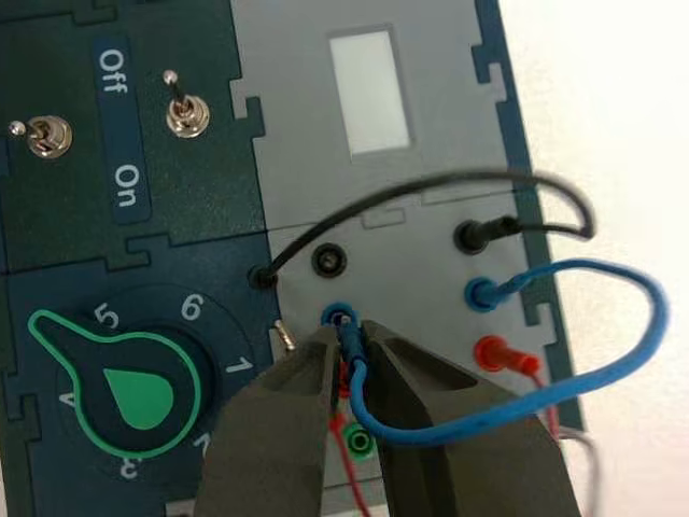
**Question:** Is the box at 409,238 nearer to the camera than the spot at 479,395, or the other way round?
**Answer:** the spot at 479,395

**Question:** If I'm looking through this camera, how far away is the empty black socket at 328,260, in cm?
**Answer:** 17.5 cm

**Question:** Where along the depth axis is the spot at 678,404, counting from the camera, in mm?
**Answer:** 277 mm

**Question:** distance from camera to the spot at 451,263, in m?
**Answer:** 0.181 m

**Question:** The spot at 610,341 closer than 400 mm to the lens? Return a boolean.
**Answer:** true

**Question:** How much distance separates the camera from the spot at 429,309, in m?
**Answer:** 0.178 m

